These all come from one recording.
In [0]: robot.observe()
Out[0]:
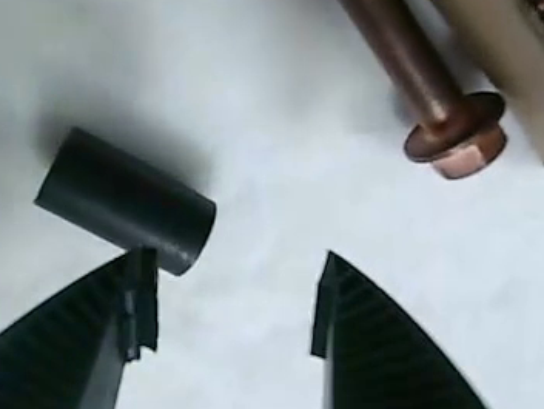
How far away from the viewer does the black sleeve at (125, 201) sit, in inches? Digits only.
5.1
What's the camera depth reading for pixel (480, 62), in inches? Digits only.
5.3
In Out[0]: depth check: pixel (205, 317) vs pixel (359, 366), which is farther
pixel (205, 317)
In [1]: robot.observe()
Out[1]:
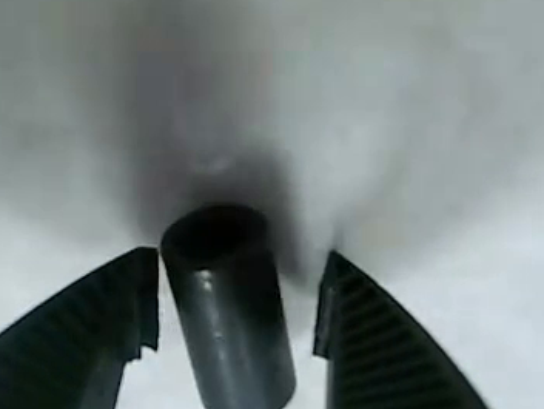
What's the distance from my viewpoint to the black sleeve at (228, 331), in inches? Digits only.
4.6
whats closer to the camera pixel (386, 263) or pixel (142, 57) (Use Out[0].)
pixel (142, 57)
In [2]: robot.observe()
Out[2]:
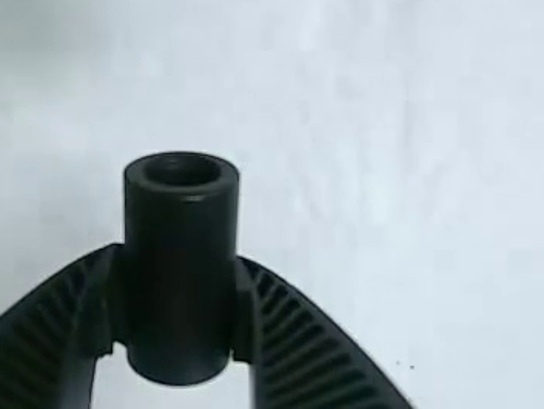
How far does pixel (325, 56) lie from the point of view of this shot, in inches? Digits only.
6.7
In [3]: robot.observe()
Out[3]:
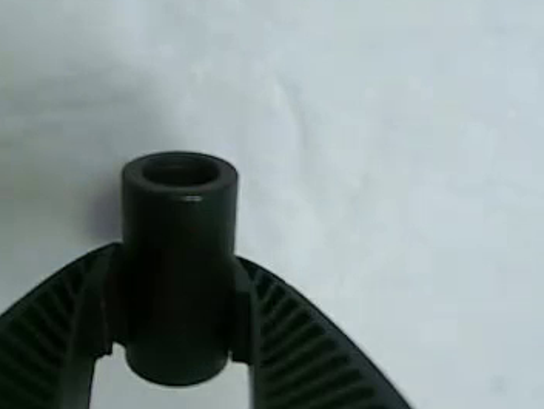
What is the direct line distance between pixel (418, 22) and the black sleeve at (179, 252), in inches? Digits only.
2.2
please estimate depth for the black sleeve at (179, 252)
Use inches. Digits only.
4.5
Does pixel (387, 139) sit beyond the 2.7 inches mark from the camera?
Yes
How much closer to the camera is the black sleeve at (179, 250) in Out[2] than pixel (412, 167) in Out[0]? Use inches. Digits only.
1.4
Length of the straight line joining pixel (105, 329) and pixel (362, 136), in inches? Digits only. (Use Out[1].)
1.9
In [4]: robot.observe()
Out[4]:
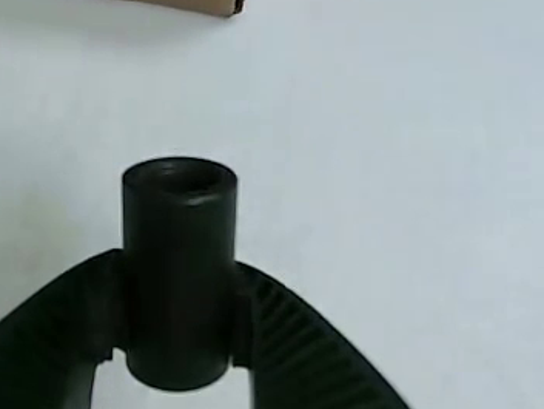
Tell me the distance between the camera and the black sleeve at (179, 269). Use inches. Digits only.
4.5
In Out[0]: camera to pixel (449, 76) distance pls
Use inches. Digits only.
5.3
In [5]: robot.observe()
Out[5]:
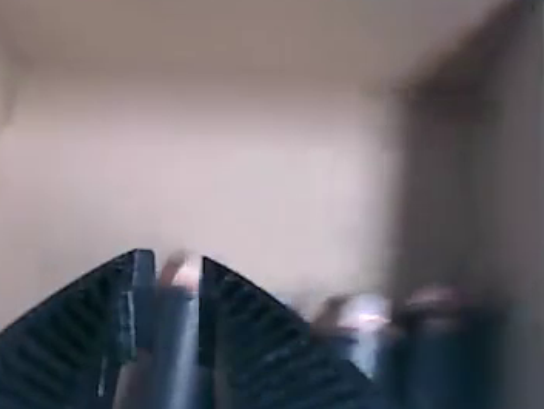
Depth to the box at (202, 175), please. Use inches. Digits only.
7.6
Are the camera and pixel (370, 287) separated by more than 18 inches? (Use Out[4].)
No
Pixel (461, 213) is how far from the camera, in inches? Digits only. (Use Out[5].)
7.2
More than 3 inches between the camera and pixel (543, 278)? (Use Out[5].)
Yes
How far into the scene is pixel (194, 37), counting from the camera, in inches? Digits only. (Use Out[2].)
6.6
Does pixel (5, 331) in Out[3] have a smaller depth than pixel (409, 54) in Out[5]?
Yes
